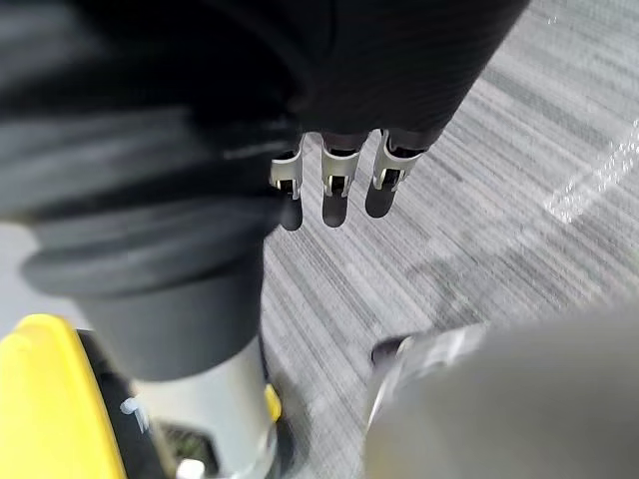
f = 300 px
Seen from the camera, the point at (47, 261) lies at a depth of 2.0 in.
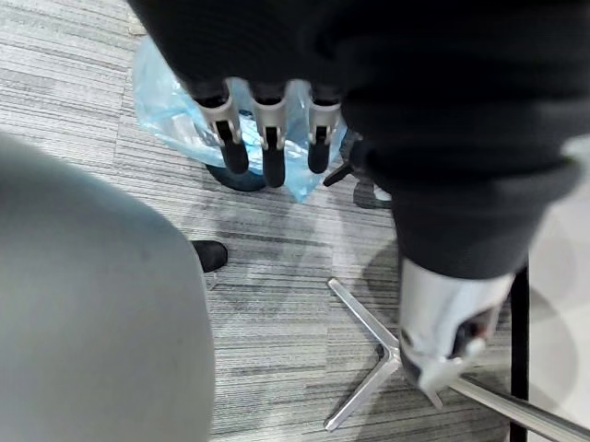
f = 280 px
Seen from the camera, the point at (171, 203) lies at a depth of 21.3 in.
